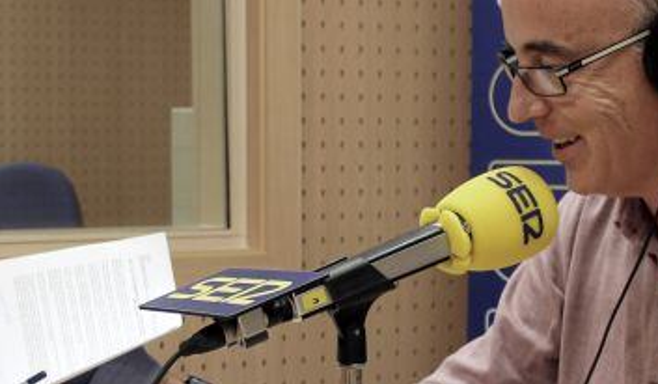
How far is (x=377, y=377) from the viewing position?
122 inches

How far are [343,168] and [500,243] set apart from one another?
182 cm

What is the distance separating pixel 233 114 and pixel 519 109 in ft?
5.26

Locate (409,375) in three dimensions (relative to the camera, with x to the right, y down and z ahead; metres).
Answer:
(0.18, 0.40, 3.13)

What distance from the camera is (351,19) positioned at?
3.05 metres

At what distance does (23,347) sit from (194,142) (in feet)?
4.94

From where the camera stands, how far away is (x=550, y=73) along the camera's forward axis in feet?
4.73

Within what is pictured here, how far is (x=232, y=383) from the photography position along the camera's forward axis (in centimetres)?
295

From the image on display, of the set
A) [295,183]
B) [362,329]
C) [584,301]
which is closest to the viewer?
[362,329]

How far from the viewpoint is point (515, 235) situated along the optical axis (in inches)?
48.9

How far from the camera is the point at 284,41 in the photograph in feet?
9.76

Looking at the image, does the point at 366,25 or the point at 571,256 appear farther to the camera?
the point at 366,25

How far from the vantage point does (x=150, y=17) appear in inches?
128

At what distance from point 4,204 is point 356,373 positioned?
192 cm

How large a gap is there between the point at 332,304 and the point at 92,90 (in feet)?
7.16

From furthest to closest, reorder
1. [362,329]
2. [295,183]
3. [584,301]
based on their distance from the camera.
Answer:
[295,183], [584,301], [362,329]

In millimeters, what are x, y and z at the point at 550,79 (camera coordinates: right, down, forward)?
(221, -112, 1444)

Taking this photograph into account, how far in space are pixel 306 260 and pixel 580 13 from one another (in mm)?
1658

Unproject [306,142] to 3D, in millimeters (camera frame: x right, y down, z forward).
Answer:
(-47, -103, 3012)

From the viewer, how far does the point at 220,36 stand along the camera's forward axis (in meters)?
3.11

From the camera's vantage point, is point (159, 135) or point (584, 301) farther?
point (159, 135)

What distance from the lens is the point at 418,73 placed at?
3.12 metres

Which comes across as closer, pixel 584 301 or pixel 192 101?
pixel 584 301
